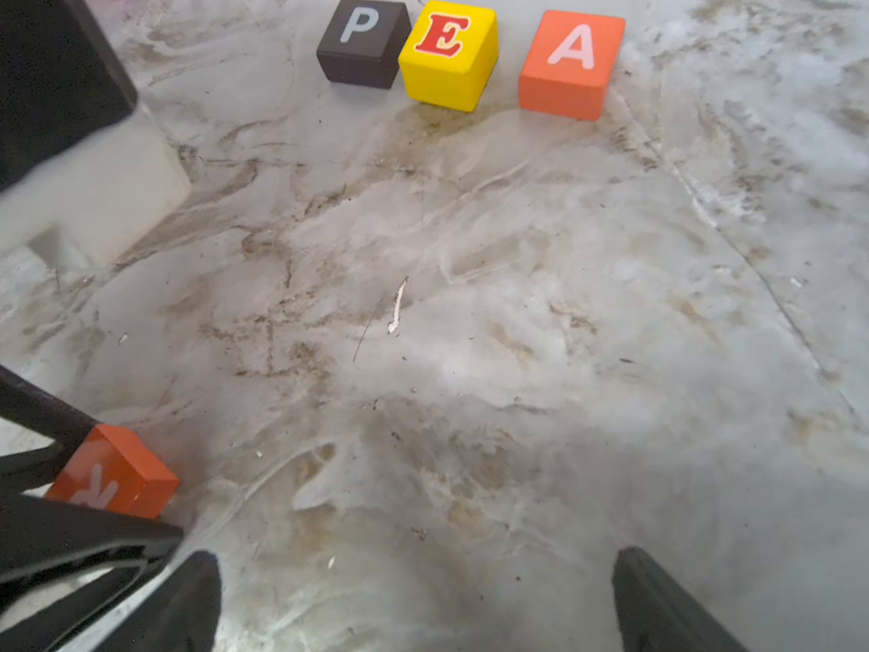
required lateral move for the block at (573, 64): right
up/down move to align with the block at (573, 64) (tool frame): 0.087m up
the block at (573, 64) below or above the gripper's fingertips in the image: above
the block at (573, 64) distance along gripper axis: 0.115m
